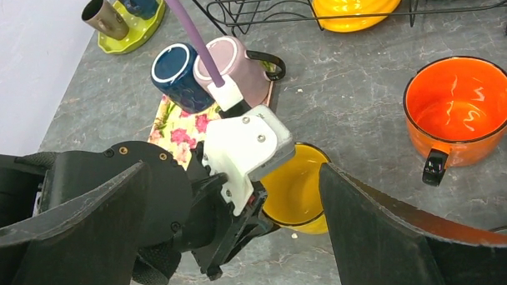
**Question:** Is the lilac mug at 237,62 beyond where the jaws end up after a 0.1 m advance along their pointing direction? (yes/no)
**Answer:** yes

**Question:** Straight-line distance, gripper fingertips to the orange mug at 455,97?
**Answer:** Close to 0.312 m.

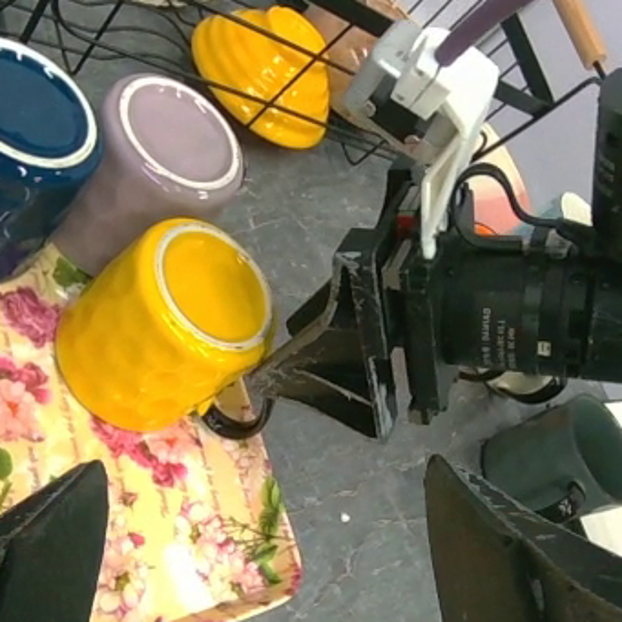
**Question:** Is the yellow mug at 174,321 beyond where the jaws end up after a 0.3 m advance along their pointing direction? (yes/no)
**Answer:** no

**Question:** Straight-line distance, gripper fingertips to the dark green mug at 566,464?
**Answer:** Close to 0.430 m.

